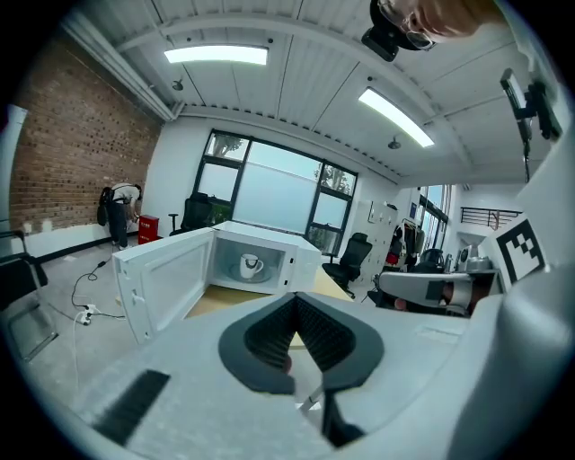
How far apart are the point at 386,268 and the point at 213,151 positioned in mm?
4958

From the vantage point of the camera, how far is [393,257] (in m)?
2.947

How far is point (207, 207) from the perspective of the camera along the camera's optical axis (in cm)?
220.4

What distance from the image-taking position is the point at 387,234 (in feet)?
8.761

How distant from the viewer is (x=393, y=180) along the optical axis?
2.955 metres

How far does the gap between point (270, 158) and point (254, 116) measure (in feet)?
3.127

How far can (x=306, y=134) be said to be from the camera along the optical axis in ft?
8.046

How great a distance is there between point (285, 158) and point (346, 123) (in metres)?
1.428

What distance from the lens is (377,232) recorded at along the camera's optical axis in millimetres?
2618

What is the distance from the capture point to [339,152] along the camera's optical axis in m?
2.624

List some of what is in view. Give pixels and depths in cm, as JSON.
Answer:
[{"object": "white cup", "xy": [250, 265], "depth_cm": 55.3}]

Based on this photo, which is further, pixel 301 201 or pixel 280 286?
pixel 301 201

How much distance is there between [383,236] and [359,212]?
76.0 cm

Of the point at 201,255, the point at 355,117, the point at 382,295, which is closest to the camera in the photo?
the point at 201,255

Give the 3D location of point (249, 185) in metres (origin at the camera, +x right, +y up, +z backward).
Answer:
(-0.855, 0.935, -2.748)

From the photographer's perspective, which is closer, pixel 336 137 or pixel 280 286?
pixel 280 286

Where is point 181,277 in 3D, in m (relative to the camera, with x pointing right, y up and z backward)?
(-0.293, -0.131, -0.301)

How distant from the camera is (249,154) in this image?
8.699 feet
